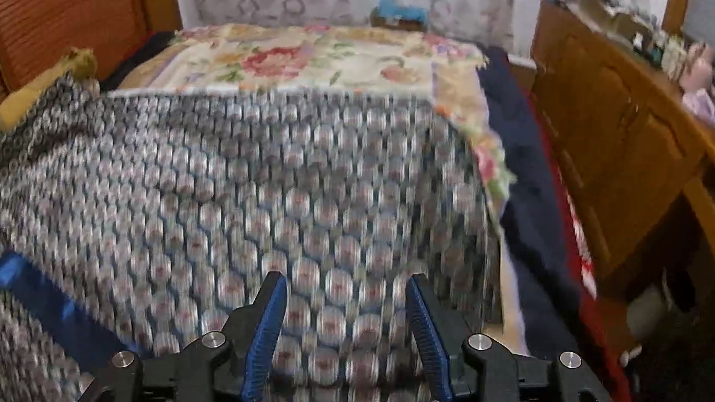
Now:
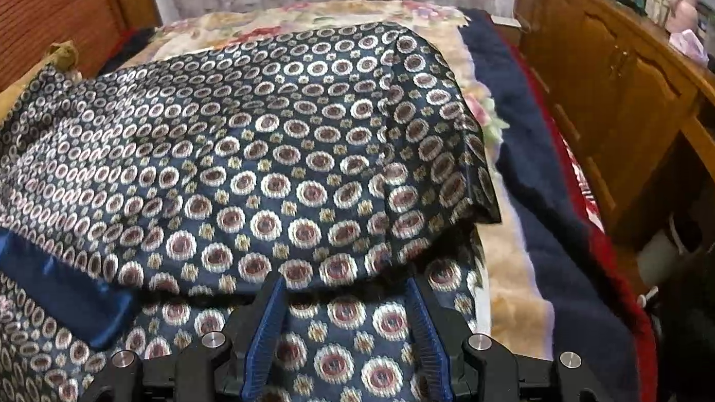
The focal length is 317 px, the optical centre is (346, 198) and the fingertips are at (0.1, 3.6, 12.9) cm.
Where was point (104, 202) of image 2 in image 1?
[128, 254]
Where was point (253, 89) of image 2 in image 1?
[283, 154]
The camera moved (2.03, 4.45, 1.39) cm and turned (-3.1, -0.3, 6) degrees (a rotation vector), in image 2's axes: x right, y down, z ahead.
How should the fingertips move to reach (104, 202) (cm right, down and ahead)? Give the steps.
Match in image 1: (128, 254)
Lens distortion: too large to triangulate
Depth ~ 16.3 cm
Right of the camera ~ -15.9 cm
Down from the camera ~ 0.3 cm
From the fingertips = (right, down, depth) - fingertips = (-15.9, 0.3, 16.3) - (0.1, 3.6, 12.9) = (-16.0, -3.3, 3.4) cm
Would the fingertips close on that exact spot? no
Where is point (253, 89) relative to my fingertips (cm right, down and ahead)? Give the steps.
Match in image 1: (283, 154)
Lens distortion: too large to triangulate
Depth ~ 21.9 cm
Right of the camera ~ -6.9 cm
Down from the camera ~ -8.1 cm
From the fingertips = (right, down, depth) - fingertips = (-6.9, -8.1, 21.9) - (0.1, 3.6, 12.9) = (-7.0, -11.7, 9.0) cm
Would the fingertips close on that exact spot? no
